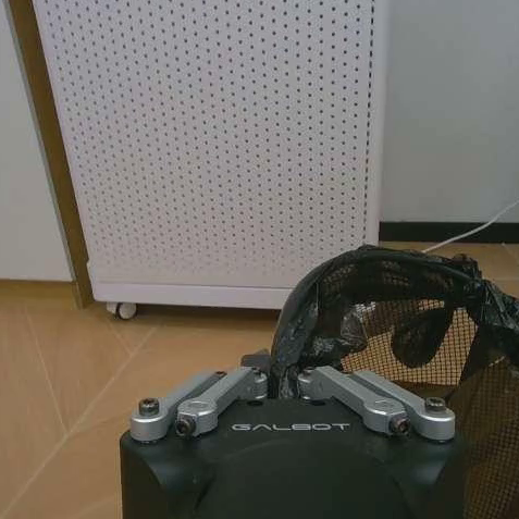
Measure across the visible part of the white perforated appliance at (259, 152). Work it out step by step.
Real size ≈ 54.1 cm
Edges: (66, 152), (380, 152)
Apparent size = 380 − 66 = 314 px
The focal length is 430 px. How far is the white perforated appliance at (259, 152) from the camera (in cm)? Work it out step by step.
Distance = focal length × real size / apparent size = 430 × 54.1 / 314 = 74.1 cm
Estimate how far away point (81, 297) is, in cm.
95.4
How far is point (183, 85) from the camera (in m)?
0.677
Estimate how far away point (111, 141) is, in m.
0.740
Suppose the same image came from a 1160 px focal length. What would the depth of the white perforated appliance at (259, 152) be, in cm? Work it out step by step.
Distance = focal length × real size / apparent size = 1160 × 54.1 / 314 = 199.9 cm
